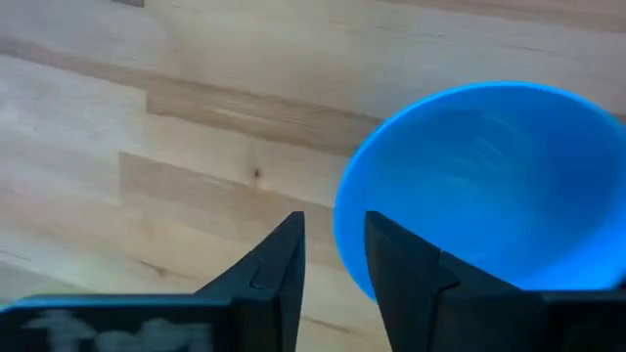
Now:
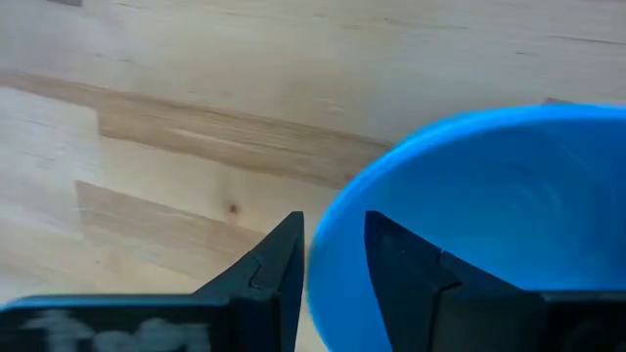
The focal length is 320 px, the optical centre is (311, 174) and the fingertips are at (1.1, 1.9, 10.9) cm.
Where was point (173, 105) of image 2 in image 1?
[212, 88]
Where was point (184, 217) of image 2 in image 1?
[213, 182]
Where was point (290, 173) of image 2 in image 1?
[306, 143]
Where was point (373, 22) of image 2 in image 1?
[371, 29]
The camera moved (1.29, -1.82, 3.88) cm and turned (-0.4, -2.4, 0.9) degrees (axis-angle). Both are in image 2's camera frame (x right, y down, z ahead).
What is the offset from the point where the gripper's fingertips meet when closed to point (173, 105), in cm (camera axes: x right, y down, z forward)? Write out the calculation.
Same point in image 1: (212, 88)
Lens distortion: small
Corrected for the turn = (212, 88) rotated by (0.4, 2.4, -0.9) degrees = (225, 88)
Shift in x = 225 − 173 = 52 px
Pixels from centre = 225 − 311 = -86 px
Depth = (focal length × move right − pixels from centre × move ahead) / shift = (320 × 1.29 − (-86) × 3.88) / 52 = (412.8 − (-333.68)) / 52 = 746.48 / 52 = 14.4 cm
Right of the camera = (x − centre x) × depth / focal length = (173 − 311) × 14.4 / 320 = -6.2 cm
Down from the camera = (y − centre y) × depth / focal length = (105 − 174) × 14.4 / 320 = -3.1 cm
From the fingertips = (right, down, depth) − fingertips = (-6.2, -3.1, 14.4) − (1.1, 1.9, 10.9) = (-7.3, -5.0, 3.5) cm
If I closed now, would that point be between the fingertips? no
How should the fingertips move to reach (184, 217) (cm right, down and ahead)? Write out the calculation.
Same point in image 1: (213, 182)
Lens distortion: small
Corrected for the turn = (213, 182) rotated by (0.4, 2.4, -0.9) degrees = (228, 181)
Shift in x = 228 − 184 = 44 px
Pixels from centre = 228 − 311 = -83 px
Depth = (focal length × move right − pixels from centre × move ahead) / shift = (320 × 1.29 − (-83) × 3.88) / 44 = (412.8 − (-322.04)) / 44 = 734.84 / 44 = 16.7 cm
Right of the camera = (x − centre x) × depth / focal length = (184 − 311) × 16.7 / 320 = -6.6 cm
Down from the camera = (y − centre y) × depth / focal length = (217 − 174) × 16.7 / 320 = 2.2 cm
From the fingertips = (right, down, depth) − fingertips = (-6.6, 2.2, 16.7) − (1.1, 1.9, 10.9) = (-7.7, 0.3, 5.8) cm
If I closed now, would that point be between the fingertips? no
